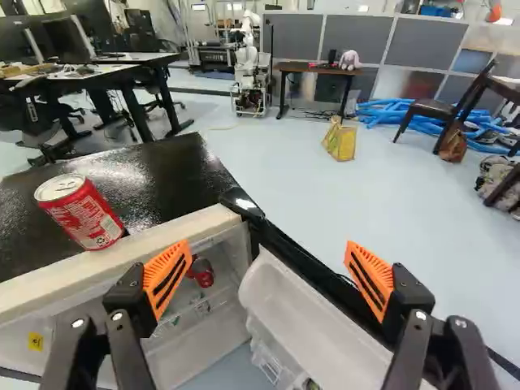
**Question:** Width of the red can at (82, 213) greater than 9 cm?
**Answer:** No.

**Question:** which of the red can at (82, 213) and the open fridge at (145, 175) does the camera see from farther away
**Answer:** The open fridge.

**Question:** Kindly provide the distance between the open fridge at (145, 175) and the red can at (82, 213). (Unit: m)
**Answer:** 0.21 m.

